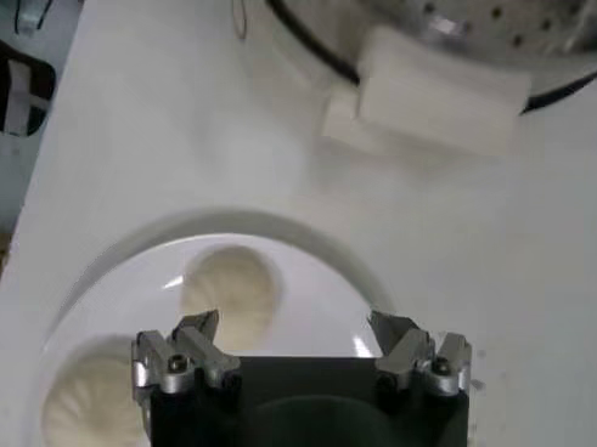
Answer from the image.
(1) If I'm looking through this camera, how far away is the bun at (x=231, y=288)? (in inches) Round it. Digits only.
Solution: 13
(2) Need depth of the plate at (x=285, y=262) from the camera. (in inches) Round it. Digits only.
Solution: 14
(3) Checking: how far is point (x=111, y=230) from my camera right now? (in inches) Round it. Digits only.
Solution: 14
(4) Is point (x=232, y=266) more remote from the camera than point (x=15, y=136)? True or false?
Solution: false
